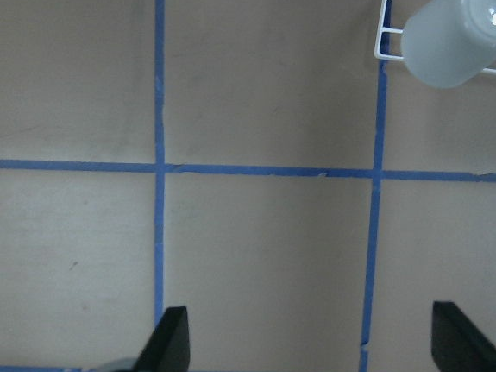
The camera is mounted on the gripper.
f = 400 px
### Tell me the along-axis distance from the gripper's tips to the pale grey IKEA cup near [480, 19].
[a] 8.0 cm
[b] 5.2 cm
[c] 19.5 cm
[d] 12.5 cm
d

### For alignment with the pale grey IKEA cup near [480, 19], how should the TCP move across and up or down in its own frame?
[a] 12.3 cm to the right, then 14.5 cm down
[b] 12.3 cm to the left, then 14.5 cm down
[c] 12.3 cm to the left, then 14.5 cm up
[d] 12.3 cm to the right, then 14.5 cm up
d

